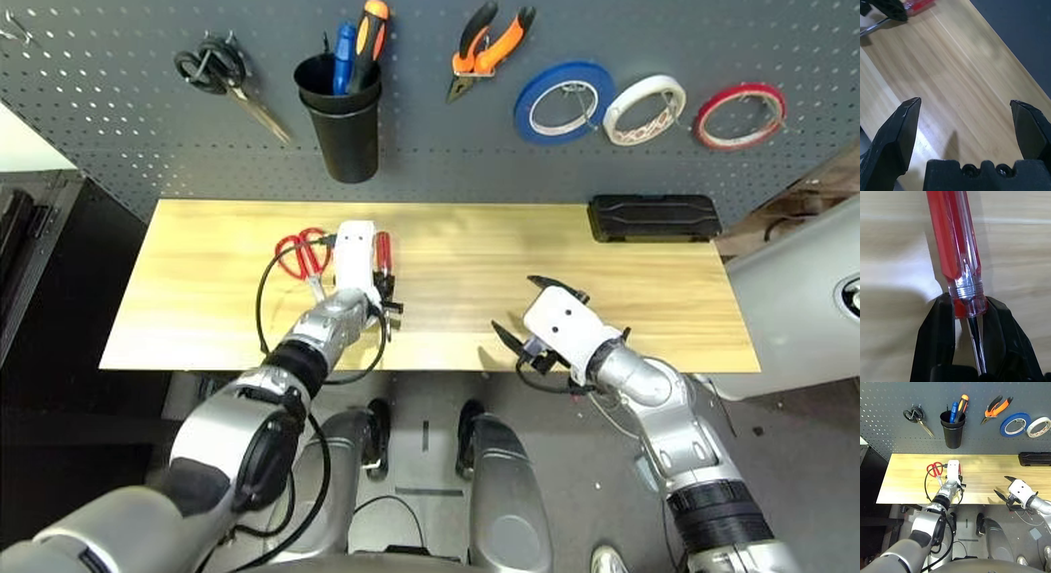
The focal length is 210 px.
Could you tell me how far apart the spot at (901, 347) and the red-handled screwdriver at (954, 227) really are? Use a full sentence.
The distance of the spot at (901, 347) from the red-handled screwdriver at (954, 227) is about 7.4 cm.

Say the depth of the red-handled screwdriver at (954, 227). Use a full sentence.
The red-handled screwdriver at (954, 227) has a depth from the camera of 10.4 cm.

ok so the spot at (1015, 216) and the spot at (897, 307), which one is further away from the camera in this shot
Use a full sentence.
Ranking the spot at (1015, 216) and the spot at (897, 307) by depth, the farther comes out as the spot at (1015, 216).

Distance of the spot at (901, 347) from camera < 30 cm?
yes

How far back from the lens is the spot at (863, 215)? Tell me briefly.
The spot at (863, 215) is at a depth of 12.8 cm.

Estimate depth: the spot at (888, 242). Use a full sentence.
Relative to the camera, the spot at (888, 242) sits at a depth of 12.8 cm.

